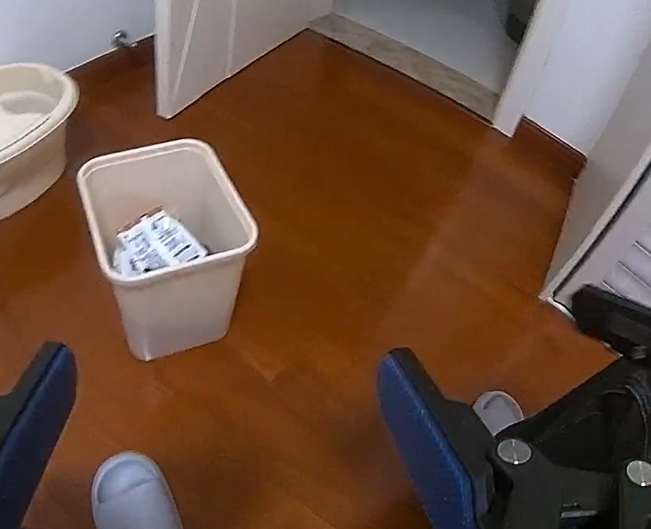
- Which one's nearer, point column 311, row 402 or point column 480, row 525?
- Point column 480, row 525 is closer to the camera.
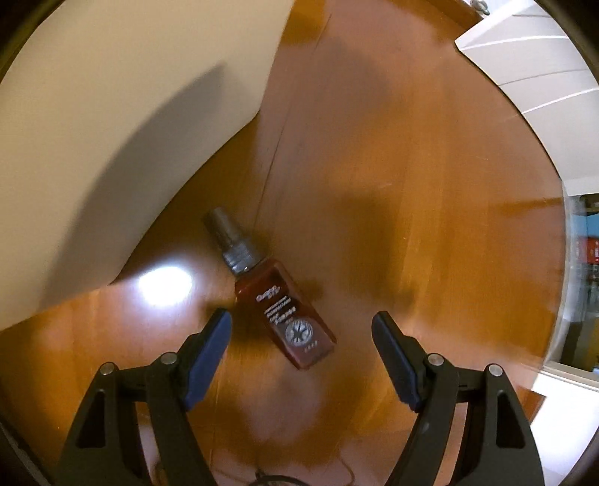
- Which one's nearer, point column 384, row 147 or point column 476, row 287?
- Point column 384, row 147 is closer to the camera.
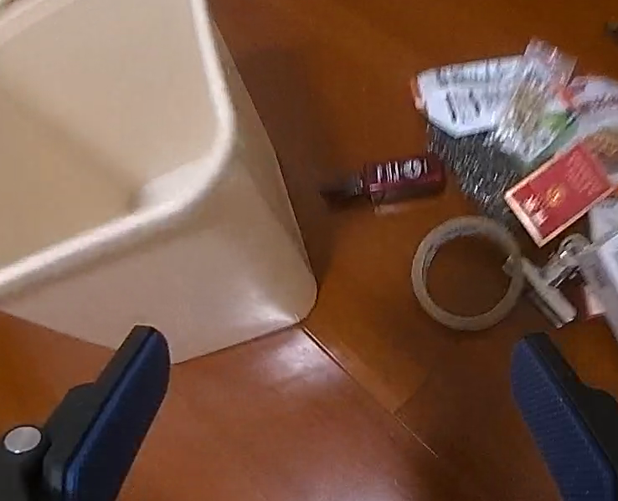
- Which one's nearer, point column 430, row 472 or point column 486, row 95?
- Point column 430, row 472 is closer to the camera.
